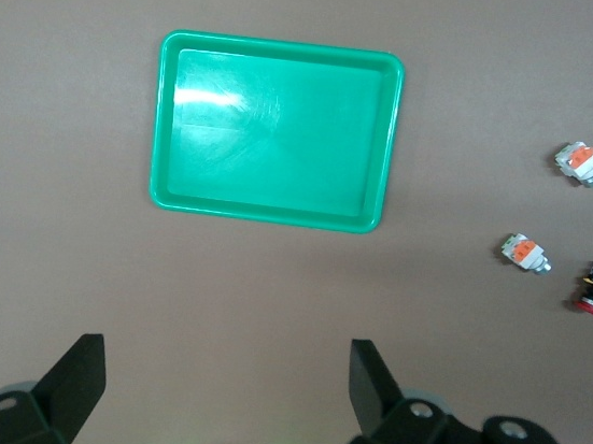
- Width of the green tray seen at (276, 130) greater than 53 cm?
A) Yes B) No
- B
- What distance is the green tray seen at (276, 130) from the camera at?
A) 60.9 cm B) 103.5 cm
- A
